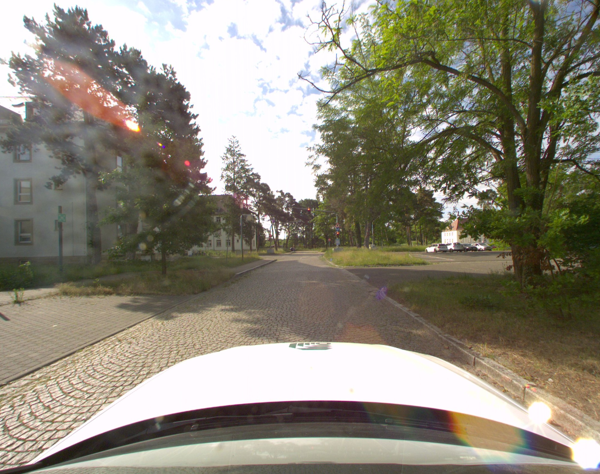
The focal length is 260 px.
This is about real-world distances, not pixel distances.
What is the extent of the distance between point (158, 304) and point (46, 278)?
25.4ft

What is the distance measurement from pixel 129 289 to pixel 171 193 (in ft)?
14.5

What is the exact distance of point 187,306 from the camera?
23.4ft

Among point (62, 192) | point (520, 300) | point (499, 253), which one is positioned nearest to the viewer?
point (499, 253)

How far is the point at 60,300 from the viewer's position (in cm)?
830

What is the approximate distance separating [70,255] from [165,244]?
17789 mm

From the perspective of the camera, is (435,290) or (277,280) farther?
(277,280)

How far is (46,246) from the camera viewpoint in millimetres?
22431

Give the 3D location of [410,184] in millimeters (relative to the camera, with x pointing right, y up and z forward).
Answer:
(3249, 1518, 7475)

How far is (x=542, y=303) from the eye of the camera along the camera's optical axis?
4509 millimetres

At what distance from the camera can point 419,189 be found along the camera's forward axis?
839 centimetres

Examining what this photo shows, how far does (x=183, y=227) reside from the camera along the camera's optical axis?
11492 mm

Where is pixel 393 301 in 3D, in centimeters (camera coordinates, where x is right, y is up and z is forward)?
(254, -172, 682)

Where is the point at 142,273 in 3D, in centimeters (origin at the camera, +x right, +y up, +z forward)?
(-818, -191, 1360)

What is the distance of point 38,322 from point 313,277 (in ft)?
30.1

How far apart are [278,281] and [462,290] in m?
6.84

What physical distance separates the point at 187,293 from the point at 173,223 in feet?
12.0

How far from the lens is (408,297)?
6440 mm

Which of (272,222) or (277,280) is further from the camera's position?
(272,222)

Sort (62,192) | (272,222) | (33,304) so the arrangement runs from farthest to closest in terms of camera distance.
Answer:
(272,222) → (62,192) → (33,304)

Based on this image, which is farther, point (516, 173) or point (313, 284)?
point (313, 284)

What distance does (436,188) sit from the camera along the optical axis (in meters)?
4.79

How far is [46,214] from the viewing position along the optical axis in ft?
73.8
